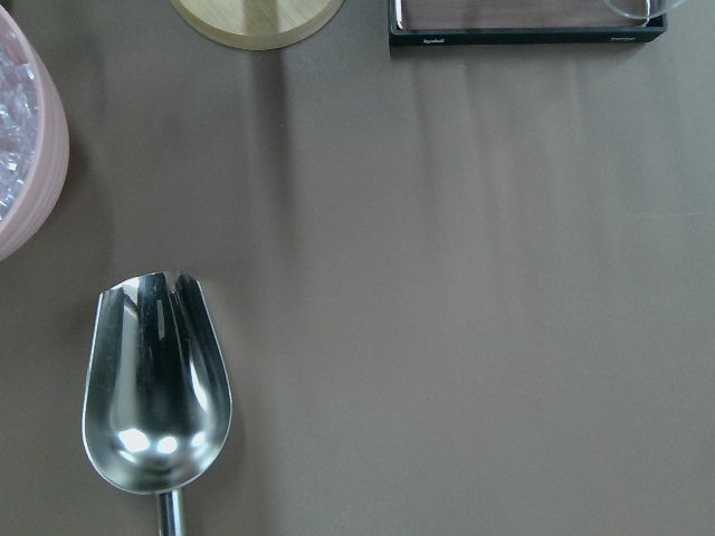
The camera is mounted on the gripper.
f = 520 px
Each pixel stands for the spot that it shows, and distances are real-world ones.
<question>I'd like to know the distance between the point at (110, 149) and the point at (685, 412).</question>
<answer>I get 47.6 centimetres.</answer>
<question>Measure the point at (106, 120) to the point at (101, 155), straight line.</question>
<answer>They're about 2.7 centimetres apart.</answer>
<question>Judging from the image, how far is the point at (194, 229) from the point at (678, 106)?</question>
<answer>Estimated: 38.7 centimetres.</answer>
<question>So how far away from us is the point at (106, 120) in this picture?</question>
<answer>Looks like 38.7 centimetres.</answer>
<question>What's the depth of the point at (110, 149) in this frame?</question>
<answer>I'd say 38.5 centimetres.</answer>
